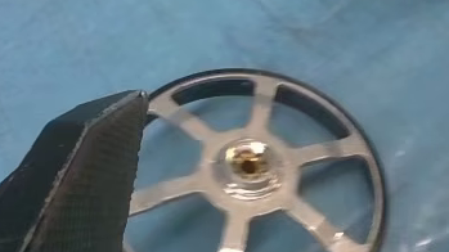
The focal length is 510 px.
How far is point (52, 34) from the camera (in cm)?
22.2
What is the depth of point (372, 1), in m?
0.208
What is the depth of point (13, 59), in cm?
21.7
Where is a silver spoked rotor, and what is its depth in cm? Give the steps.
Location: (248, 172)
Edges: (162, 182), (384, 225)
Size in the image = sqrt((384 - 162)^2 + (225 - 182)^2) = 226 px
Real size: about 6.8 cm
Depth = focal length * real size / size in the image = 510 * 6.8 / 226 = 15.3 cm
